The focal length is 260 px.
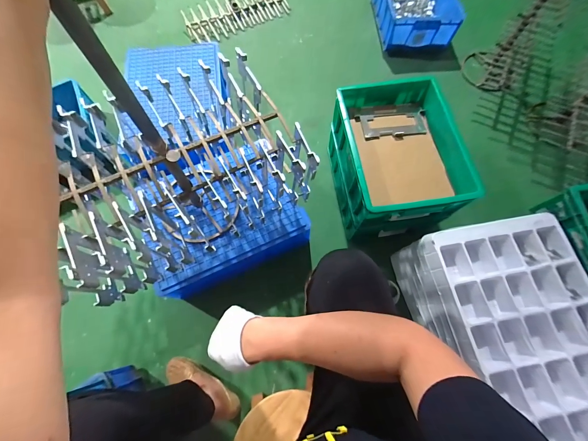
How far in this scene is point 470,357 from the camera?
0.562m

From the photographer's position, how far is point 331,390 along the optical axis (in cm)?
43.2

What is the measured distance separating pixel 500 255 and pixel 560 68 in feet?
2.621

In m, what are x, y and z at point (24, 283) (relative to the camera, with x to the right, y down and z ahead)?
(-0.173, 0.040, 0.167)

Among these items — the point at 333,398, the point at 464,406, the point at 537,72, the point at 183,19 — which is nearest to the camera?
the point at 464,406

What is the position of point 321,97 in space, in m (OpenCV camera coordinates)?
(0.109, -0.483, 1.023)

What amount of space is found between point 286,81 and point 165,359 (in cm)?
109.2

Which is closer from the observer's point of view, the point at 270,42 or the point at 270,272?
the point at 270,272

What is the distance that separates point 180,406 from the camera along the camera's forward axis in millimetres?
575

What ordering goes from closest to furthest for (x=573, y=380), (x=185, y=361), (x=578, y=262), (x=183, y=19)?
(x=573, y=380) < (x=578, y=262) < (x=185, y=361) < (x=183, y=19)

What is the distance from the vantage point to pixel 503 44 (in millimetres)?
920

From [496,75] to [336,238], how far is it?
840 millimetres

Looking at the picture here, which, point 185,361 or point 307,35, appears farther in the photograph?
point 307,35

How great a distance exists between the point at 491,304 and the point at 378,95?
2.089ft

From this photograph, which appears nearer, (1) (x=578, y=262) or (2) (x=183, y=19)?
(1) (x=578, y=262)

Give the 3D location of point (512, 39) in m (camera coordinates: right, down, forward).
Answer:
(0.746, -0.617, 0.889)

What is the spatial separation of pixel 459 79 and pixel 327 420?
1.283 m

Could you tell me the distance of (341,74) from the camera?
1.042m

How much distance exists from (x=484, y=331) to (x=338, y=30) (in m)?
1.239

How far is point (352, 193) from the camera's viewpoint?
0.772 meters

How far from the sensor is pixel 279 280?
3.189ft

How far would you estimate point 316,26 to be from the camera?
1.158m

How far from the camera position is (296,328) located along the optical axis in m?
0.363
